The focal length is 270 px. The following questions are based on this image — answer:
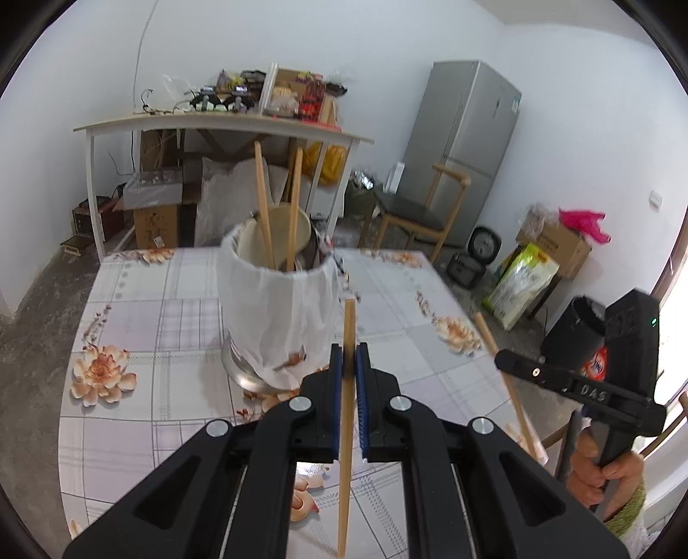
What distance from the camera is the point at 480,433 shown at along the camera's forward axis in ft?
0.20

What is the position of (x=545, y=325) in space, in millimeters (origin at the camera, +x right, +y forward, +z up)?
(1500, 1550, -268)

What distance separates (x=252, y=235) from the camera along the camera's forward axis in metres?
0.23

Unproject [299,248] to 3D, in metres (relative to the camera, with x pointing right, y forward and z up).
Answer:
(-0.046, 0.262, 0.042)

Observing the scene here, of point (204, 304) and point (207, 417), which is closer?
point (207, 417)

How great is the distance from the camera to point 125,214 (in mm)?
1205

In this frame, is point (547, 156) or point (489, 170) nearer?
point (547, 156)

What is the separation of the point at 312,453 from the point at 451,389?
0.36m

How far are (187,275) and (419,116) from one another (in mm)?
2333

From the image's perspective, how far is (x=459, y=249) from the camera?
2.24 meters

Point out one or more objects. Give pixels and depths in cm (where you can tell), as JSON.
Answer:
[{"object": "wooden chair", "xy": [412, 215], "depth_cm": 125.7}, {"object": "cluttered white side table", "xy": [214, 124], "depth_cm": 69.1}, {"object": "black bin", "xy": [572, 330]}, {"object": "utensil holder", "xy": [275, 318], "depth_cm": 21.2}, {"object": "wooden chopstick", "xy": [347, 434], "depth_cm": 11.1}, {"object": "grey fridge", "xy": [465, 146], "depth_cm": 163.1}]

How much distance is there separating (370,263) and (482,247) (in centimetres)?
145.1

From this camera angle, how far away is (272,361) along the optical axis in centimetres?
24.2

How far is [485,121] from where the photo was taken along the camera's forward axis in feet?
4.97

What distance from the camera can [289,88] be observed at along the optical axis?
1317 millimetres

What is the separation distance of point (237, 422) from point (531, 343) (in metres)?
1.75

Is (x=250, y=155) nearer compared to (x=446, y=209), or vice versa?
(x=250, y=155)

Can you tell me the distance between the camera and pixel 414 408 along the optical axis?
0.08m
